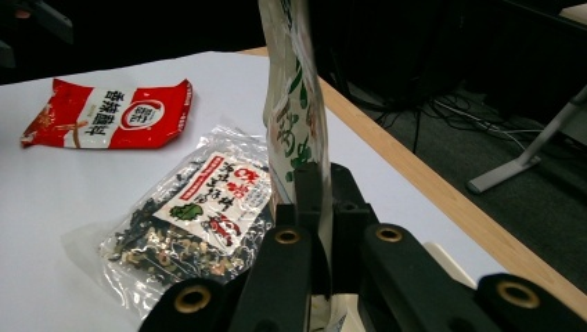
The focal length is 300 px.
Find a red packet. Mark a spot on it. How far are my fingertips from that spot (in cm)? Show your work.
Where the fingertips would meet: at (316, 183), depth ≈ 11.2 cm
Red packet: at (92, 118), depth ≈ 44.8 cm
Forward = object depth − fingertip depth = 44.8 − 11.2 = 33.6 cm
Right of the fingertips ≈ -31.0 cm
Down from the fingertips ≈ -7.8 cm
Distance = √(forward² + right² + down²) = √(33.6² + (-31.0)² + (-7.8)²) = 46.4 cm
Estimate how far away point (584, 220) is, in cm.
132.4
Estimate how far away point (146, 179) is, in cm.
38.9
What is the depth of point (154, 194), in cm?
35.4
